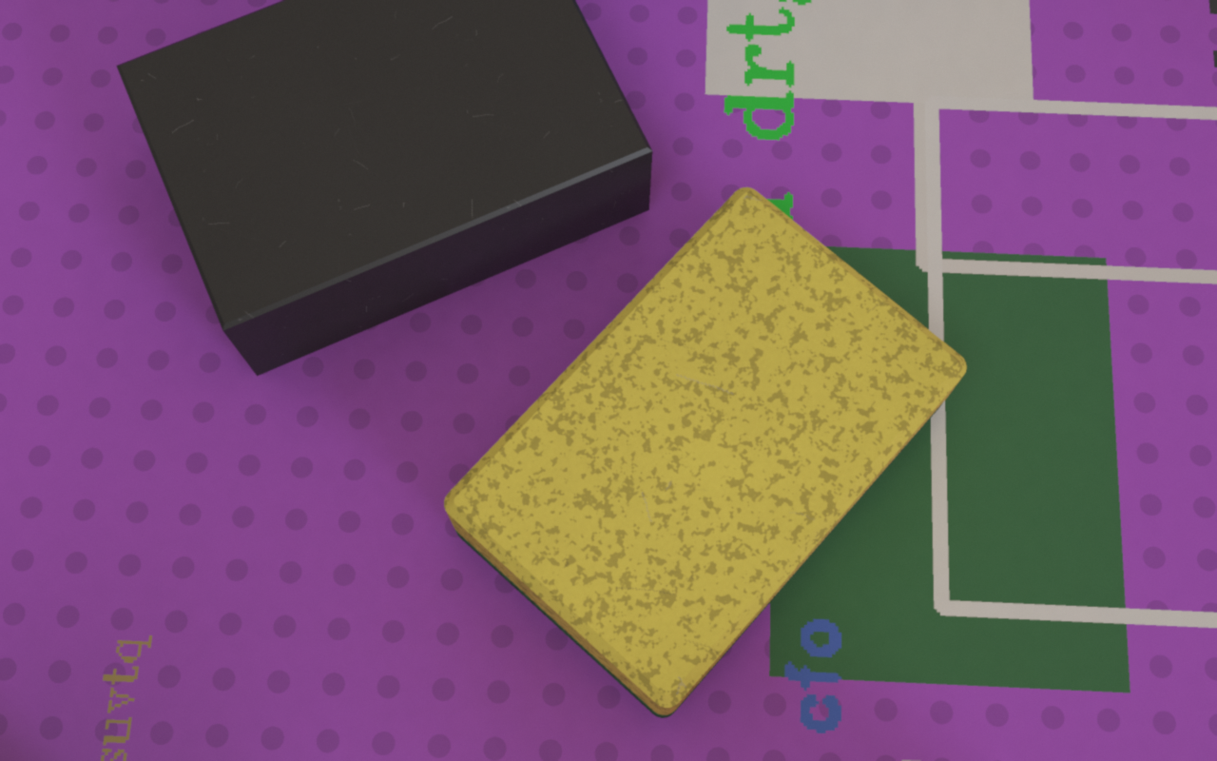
**Question:** I'm checking: the box at x=381, y=156 further than 200 mm from the camera? Answer in JSON.
**Answer:** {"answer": true}

**Question:** From this vantage point, how far off is the sponge at x=703, y=448 in millimeters? No need to be exact. Answer in JSON.
**Answer:** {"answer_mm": 277}

**Question:** Depth reading at the spot at x=295, y=306 in millimeters? No need to be exact. Answer in JSON.
**Answer:** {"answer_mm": 285}

**Question:** i need the depth for the spot at x=673, y=412
Measure in millimeters. No need to be exact. Answer in JSON.
**Answer:** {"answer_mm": 279}

**Question:** What's the as-the-crow-flies distance from the spot at x=975, y=422 to the box at x=381, y=156 in millimeters? No need to be exact. Answer in JSON.
**Answer:** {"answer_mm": 130}

**Question:** Check whether the distance from the camera to the spot at x=262, y=74 exceeds 150 mm. Answer in JSON.
**Answer:** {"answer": true}

**Question:** I need to know: is the spot at x=975, y=422 over 500 mm from the camera? Answer in JSON.
**Answer:** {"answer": false}

